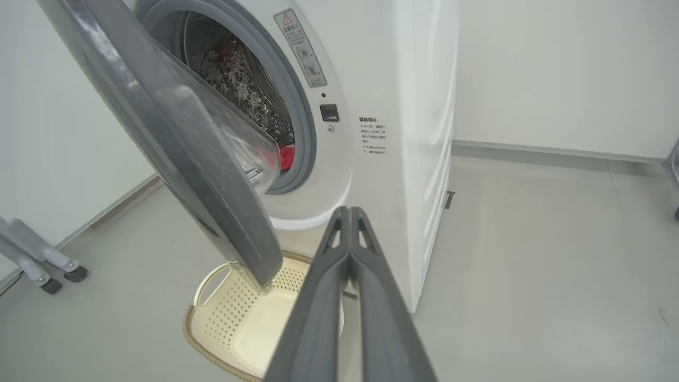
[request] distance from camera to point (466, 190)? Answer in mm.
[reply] around 774 millimetres
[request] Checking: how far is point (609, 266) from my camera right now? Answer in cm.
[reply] around 51.1 centimetres
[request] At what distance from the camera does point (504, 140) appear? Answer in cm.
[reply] around 76.2 centimetres
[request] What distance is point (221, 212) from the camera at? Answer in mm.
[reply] around 177 millimetres
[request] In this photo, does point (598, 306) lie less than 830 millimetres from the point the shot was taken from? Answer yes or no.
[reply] yes
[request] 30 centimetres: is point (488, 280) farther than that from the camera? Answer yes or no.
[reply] yes
